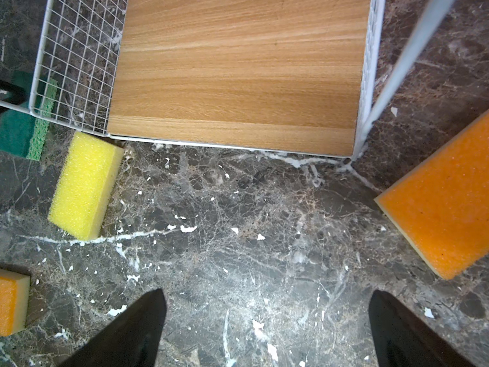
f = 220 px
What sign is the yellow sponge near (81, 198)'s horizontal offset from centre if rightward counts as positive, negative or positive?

Negative.

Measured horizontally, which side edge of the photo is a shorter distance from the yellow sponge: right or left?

Left.

